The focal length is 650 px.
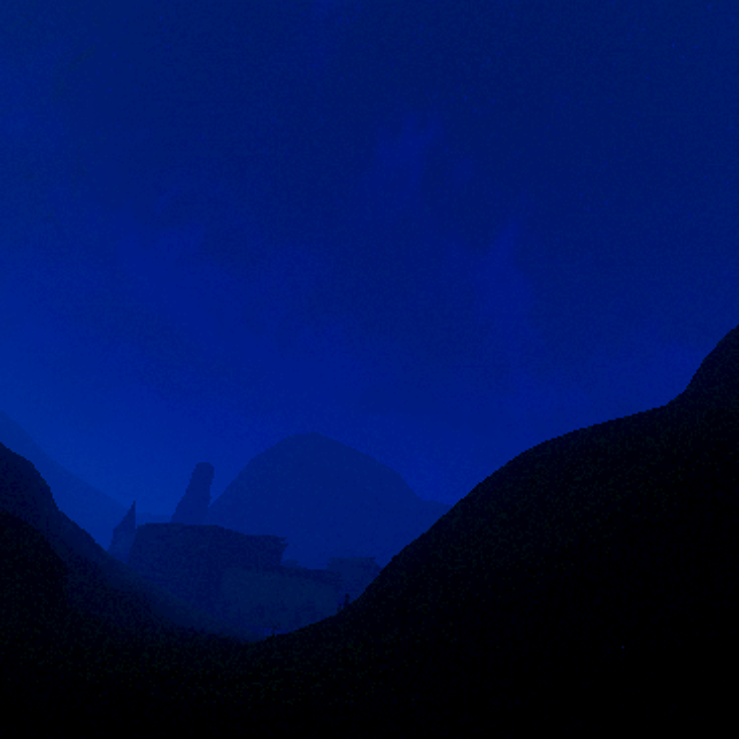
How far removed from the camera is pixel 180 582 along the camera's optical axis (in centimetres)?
7930

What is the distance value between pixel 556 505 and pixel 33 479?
4164 cm

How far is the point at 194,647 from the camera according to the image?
2517 cm

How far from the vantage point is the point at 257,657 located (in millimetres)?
19020

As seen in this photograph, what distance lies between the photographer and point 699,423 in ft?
65.0

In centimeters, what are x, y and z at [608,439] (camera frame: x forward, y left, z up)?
(2352, -905, -260)

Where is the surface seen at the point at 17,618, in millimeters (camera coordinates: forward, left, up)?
(18012, 9518, -6810)

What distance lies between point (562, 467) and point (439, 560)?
18.9 feet

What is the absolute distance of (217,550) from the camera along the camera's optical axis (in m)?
79.9

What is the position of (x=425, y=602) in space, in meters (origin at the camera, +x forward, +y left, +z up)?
(19.08, -1.70, -7.11)

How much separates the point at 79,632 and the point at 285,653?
6401 mm

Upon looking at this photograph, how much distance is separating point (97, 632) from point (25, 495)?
24.8 meters

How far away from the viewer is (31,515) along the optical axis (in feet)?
136

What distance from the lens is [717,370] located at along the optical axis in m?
29.9

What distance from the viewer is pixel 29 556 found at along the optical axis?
2266 centimetres

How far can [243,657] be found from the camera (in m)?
19.6
